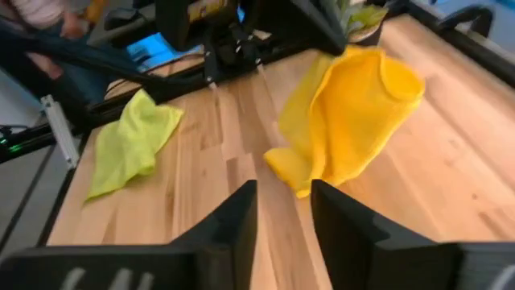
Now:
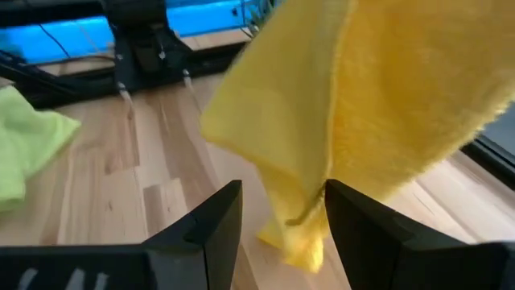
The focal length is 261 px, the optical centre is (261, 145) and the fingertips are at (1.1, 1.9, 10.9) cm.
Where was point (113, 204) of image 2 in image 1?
[206, 172]
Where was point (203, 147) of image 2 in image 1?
[270, 125]
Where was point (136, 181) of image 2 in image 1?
[221, 155]
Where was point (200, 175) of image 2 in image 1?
[267, 149]
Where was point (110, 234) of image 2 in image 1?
[205, 193]
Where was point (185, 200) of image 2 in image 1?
[255, 169]
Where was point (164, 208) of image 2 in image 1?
[240, 175]
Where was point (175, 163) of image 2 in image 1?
[248, 141]
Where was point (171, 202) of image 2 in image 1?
[245, 171]
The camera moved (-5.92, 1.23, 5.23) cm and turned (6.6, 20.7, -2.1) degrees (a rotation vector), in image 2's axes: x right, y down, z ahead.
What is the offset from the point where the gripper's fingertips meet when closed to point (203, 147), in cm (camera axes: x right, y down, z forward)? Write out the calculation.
In image 1: (270, 125)
Lens distortion: small
With the camera's turn undone = (270, 125) rotated by (-6.6, -20.7, 2.1) degrees = (173, 154)
Shift in x = 173 - 203 = -30 px
Pixels from centre = 173 - 261 = -88 px
Depth = (focal length · move right - pixels from centre · move ahead) / shift = (261 · (-5.92) - (-88) · 5.23) / (-30) = (-1545.12 - (-460.24)) / (-30) = -1084.88 / (-30) = 36.2 cm
Right of the camera = (x - centre x) · depth / focal length = (203 - 261) · 36.2 / 261 = -8.0 cm
Down from the camera = (y - centre y) · depth / focal length = (147 - 145) · 36.2 / 261 = 0.3 cm
From the fingertips = (right, down, depth) - fingertips = (-8.0, 0.3, 36.2) - (1.1, 1.9, 10.9) = (-9.1, -1.6, 25.3) cm
If I closed now, would that point be between the fingertips? no
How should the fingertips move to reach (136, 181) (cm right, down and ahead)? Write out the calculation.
In image 1: (221, 155)
Lens distortion: small
With the camera's turn undone = (221, 155) rotated by (-6.6, -20.7, 2.1) degrees = (112, 186)
Shift in x = 112 - 136 = -24 px
Pixels from centre = 112 - 261 = -149 px
Depth = (focal length · move right - pixels from centre · move ahead) / shift = (261 · (-5.92) - (-149) · 5.23) / (-24) = (-1545.12 - (-779.27)) / (-24) = -765.85 / (-24) = 31.9 cm
Right of the camera = (x - centre x) · depth / focal length = (136 - 261) · 31.9 / 261 = -15.3 cm
Down from the camera = (y - centre y) · depth / focal length = (181 - 145) · 31.9 / 261 = 4.4 cm
From the fingertips = (right, down, depth) - fingertips = (-15.3, 4.4, 31.9) - (1.1, 1.9, 10.9) = (-16.4, 2.5, 21.0) cm
If I closed now, would that point be between the fingertips? no
